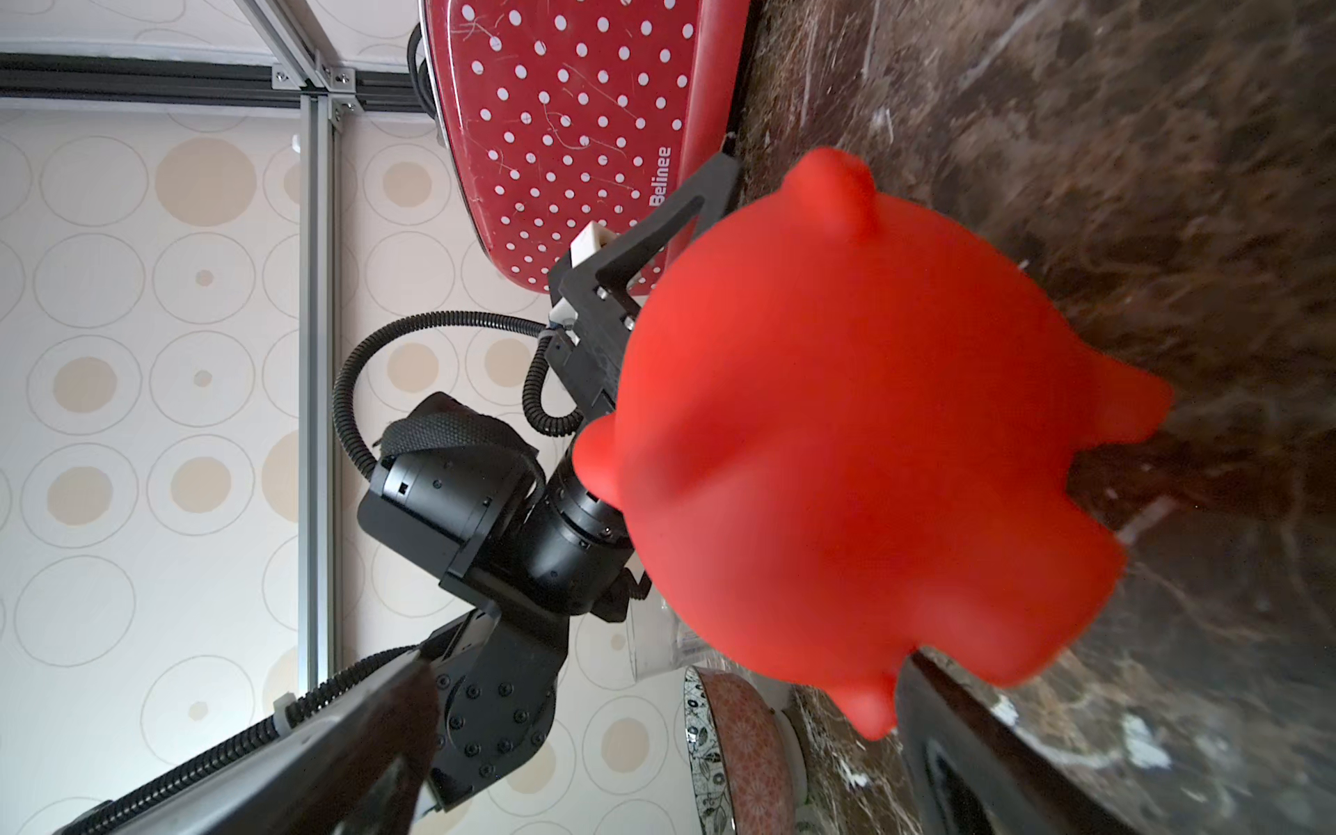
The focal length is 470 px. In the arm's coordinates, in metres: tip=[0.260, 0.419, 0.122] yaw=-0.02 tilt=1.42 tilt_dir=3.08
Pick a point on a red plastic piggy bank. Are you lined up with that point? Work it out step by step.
Red plastic piggy bank: pixel (865, 395)
Going straight down, the gripper lands at: (1117, 622)
Gap right in the picture ≈ -0.004 m
Gap up in the picture ≈ 0.055 m
Picture right, in the arm's axes = (cos(yaw), sin(yaw)) = (cos(-0.02), sin(-0.02)) = (1.000, -0.020)
Picture up, in the arm's axes = (-sin(yaw), cos(yaw)) = (0.020, 1.000)
Move = gap right · picture right + gap up · picture up = -0.004 · (1.000, -0.020) + 0.055 · (0.020, 1.000) = (-0.003, 0.055) m
New position = tip + move = (0.260, 0.419) + (-0.003, 0.055) = (0.257, 0.474) m
Distance to move = √((-0.003)² + 0.055²) = 0.055 m
Lined up (within 0.02 m)? 0.055 ≥ 0.02, so no
